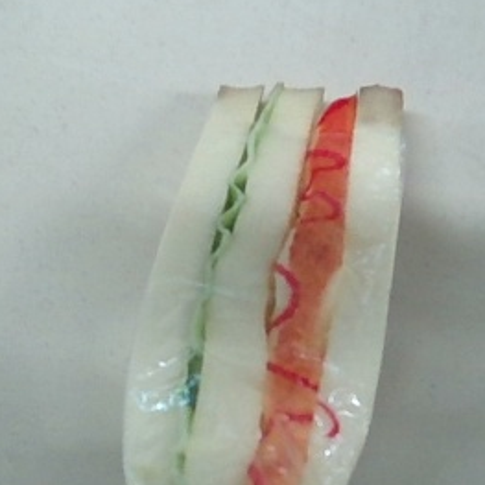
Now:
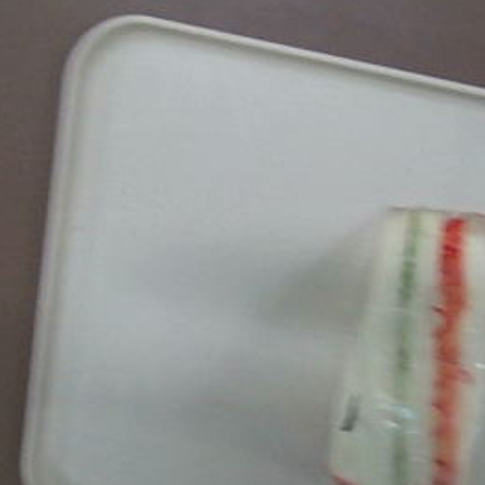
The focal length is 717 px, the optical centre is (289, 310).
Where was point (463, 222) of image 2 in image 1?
[353, 103]
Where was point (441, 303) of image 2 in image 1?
[294, 261]
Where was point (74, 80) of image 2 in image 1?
out of view
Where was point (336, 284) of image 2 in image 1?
[163, 246]
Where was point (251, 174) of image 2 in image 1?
out of view
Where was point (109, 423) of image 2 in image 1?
out of view
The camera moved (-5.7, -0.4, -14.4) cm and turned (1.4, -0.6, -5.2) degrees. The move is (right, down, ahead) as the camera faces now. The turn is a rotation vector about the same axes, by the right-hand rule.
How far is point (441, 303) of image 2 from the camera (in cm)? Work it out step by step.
Match in image 1: (294, 261)
Lens distortion: small
Corrected for the turn = (294, 261) rotated by (-1.4, 0.6, 5.2) degrees = (305, 280)
Shift in x = 305 - 441 = -136 px
Pixels from centre = 305 - 289 = 16 px
Depth = (focal length · move right - pixels from centre · move ahead) / shift = (717 · (-5.7) - 16 · (-14.4)) / (-136) = (-4086.9 - (-230.4)) / (-136) = -3856.5 / (-136) = 28.4 cm
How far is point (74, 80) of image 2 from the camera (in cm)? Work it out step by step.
Match in image 1: out of view, so can't triangulate
Depth ≈ 33.6 cm
